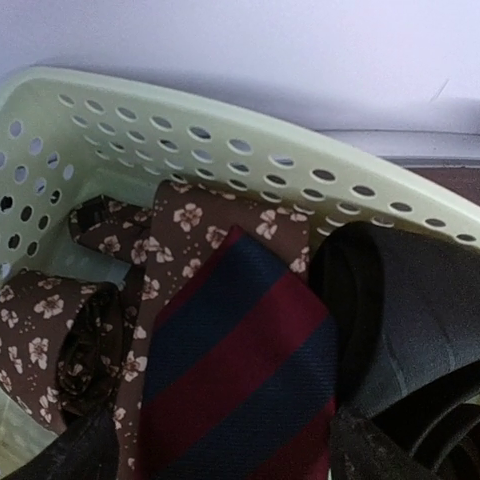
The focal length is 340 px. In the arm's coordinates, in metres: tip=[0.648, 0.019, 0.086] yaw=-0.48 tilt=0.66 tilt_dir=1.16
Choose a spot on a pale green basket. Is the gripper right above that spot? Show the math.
Pale green basket: pixel (63, 137)
Spot straight below the gripper: (223, 422)
Offset right in the image ≈ -0.077 m
Offset up in the image ≈ 0.115 m
Image right, in the arm's axes = (cos(yaw), sin(yaw)) = (cos(-0.48), sin(-0.48)) = (0.887, -0.462)
Image up, in the arm's axes = (-sin(yaw), cos(yaw)) = (0.462, 0.887)
Move = offset right × image right + offset up × image up = -0.077 × (0.887, -0.462) + 0.115 × (0.462, 0.887) = (-0.015, 0.138) m
Target = tip + move = (0.648, 0.019) + (-0.015, 0.138) = (0.633, 0.157) m
Distance to move = √((-0.015)² + 0.138²) = 0.139 m
Lined up (within 0.02 m)? 0.139 ≥ 0.02, so no
